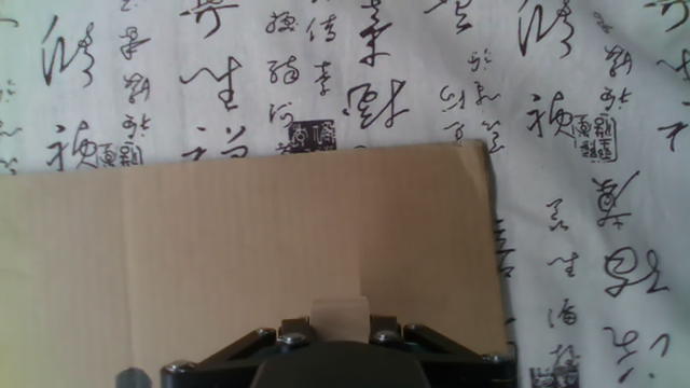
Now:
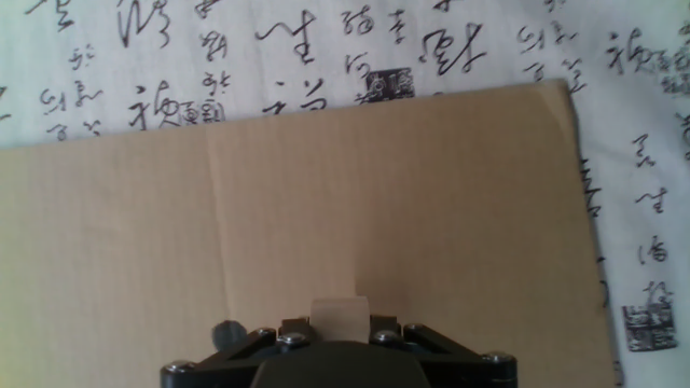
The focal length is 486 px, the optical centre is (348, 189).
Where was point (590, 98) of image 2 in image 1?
[507, 160]
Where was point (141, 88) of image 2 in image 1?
[61, 128]
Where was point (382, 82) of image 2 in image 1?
[304, 133]
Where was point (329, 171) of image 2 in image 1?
[245, 221]
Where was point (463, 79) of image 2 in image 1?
[384, 134]
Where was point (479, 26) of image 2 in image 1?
[403, 82]
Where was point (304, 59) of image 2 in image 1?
[227, 106]
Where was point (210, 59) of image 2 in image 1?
[132, 101]
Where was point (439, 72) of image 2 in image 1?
[361, 126]
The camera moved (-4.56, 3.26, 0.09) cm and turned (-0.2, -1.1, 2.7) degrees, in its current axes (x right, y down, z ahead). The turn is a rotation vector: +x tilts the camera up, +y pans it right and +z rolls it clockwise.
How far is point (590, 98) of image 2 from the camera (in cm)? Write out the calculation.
Same point in image 1: (507, 160)
Lens distortion: small
With the camera's turn undone = (507, 160) rotated by (0.2, 1.1, -2.7) degrees = (516, 150)
Disparity in x = 516 - 590 = -74 px
Pixels from centre = 516 - 348 = 168 px
Depth = (focal length * move right - pixels from centre * move ahead) / disparity = (486 * (-4.56) - 168 * 0.09) / (-74) = (-2216.16 - 15.12) / (-74) = -2231.28 / (-74) = 30.2 cm
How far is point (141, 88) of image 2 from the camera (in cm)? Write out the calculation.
Same point in image 1: (61, 128)
Lens distortion: small
With the camera's turn undone = (61, 128) rotated by (0.2, 1.1, -2.7) degrees = (71, 140)
Disparity in x = 71 - 141 = -70 px
Pixels from centre = 71 - 348 = -277 px
Depth = (focal length * move right - pixels from centre * move ahead) / disparity = (486 * (-4.56) - (-277) * 0.09) / (-70) = (-2216.16 - (-24.93)) / (-70) = -2191.23 / (-70) = 31.3 cm
